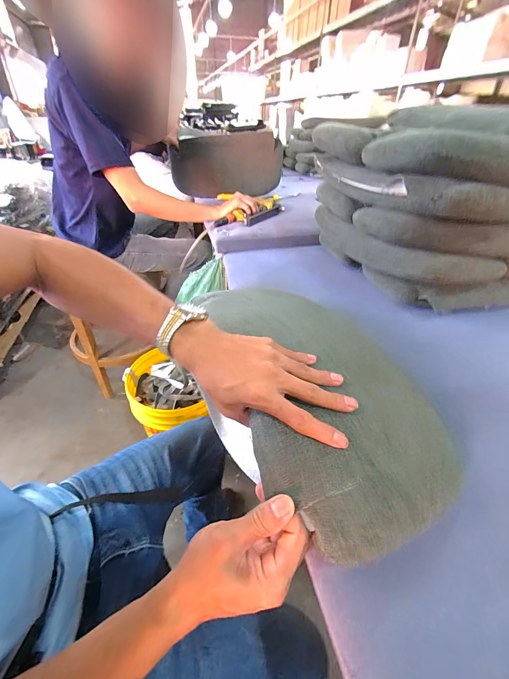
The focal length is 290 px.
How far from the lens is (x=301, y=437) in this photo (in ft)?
0.893

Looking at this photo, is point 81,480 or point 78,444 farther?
point 78,444

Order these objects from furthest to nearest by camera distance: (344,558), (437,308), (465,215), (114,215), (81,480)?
(114,215) → (437,308) → (81,480) → (465,215) → (344,558)

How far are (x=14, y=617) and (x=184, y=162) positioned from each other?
131.3 centimetres

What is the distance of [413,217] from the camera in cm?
47.8

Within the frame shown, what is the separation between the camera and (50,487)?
1.548 feet

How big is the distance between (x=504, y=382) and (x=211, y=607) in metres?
0.468

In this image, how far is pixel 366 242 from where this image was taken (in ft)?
1.933

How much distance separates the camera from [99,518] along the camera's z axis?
0.441 m

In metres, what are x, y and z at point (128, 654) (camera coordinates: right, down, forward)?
(-0.092, 0.230, 0.214)

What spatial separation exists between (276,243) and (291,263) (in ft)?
0.380

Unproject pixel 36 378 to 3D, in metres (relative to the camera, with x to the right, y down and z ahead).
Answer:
(-1.102, 0.195, 1.450)

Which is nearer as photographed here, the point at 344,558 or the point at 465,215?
the point at 344,558

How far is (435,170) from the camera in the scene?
0.422 metres

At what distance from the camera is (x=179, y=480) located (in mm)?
572

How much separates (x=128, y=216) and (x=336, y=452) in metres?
1.046

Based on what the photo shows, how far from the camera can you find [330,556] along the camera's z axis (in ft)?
0.746

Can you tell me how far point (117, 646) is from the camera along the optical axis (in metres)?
0.215

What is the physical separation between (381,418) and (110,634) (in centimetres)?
29.2

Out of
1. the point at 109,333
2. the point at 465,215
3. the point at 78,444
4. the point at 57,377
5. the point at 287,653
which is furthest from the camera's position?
the point at 109,333

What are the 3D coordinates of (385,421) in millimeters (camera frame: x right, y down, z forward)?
(136, 85, 305)

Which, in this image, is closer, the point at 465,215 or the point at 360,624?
the point at 360,624

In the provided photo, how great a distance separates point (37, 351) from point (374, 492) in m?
1.863
